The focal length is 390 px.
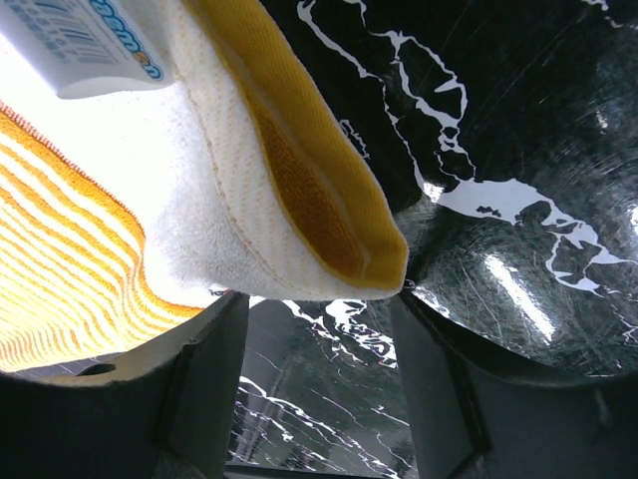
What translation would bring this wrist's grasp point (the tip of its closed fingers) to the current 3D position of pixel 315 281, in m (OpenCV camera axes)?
(0.000, -0.010, -0.053)

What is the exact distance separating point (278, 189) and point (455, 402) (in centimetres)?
6.2

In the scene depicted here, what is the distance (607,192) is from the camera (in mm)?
96

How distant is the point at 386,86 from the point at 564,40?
1.46 inches

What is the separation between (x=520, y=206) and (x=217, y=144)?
0.081 m

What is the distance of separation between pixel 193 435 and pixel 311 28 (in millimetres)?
96

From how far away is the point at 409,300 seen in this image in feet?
0.411

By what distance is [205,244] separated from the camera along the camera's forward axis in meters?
0.108

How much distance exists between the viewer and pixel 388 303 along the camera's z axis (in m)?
0.156

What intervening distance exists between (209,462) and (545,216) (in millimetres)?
109

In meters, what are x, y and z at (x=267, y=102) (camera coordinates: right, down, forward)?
(-0.013, -0.033, 0.092)

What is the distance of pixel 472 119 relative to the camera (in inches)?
3.67

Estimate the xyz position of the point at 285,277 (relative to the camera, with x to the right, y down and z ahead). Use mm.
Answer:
(-9, 8, 98)

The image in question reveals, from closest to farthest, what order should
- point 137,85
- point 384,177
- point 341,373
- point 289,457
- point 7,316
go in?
point 137,85, point 384,177, point 341,373, point 7,316, point 289,457

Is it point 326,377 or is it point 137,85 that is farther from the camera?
point 326,377

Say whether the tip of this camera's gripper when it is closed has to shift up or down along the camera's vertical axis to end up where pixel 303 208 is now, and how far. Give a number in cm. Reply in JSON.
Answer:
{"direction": "up", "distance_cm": 2.8}

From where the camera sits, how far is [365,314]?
6.54 inches

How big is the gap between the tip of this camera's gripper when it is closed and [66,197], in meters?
0.107

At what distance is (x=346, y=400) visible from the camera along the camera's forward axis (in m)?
0.239

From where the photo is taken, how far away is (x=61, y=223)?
166mm

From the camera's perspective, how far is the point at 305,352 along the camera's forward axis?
0.210 metres

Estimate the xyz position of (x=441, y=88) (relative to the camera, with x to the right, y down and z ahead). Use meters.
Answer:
(0.028, -0.036, 0.091)

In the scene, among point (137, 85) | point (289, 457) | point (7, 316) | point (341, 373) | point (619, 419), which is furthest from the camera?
point (289, 457)

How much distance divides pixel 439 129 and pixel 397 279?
0.040m

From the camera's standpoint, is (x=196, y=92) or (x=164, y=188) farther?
(x=164, y=188)

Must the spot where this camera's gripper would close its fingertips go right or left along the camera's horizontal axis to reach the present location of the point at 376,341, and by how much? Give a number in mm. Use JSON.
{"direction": "right", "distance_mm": 26}
